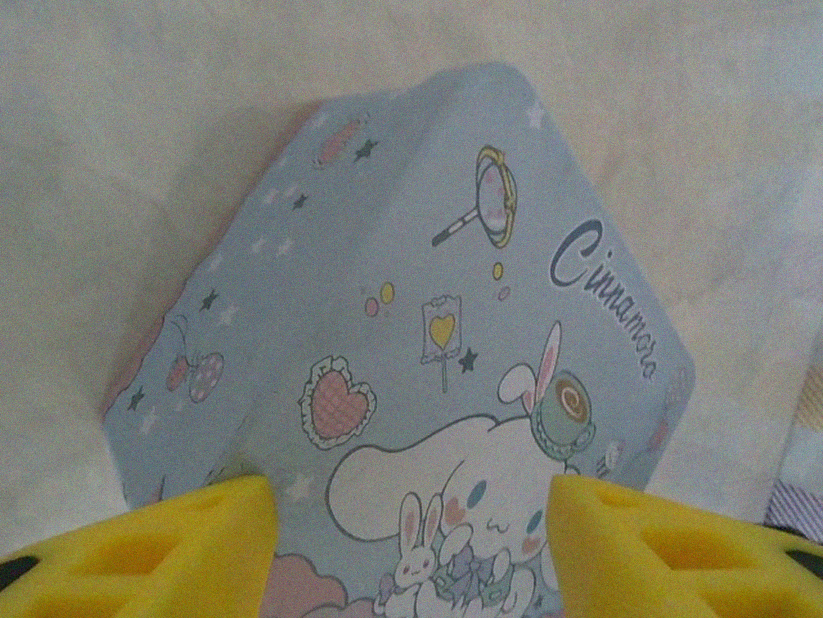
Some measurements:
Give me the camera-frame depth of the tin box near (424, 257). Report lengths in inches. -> 4 inches
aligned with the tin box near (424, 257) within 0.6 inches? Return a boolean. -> false
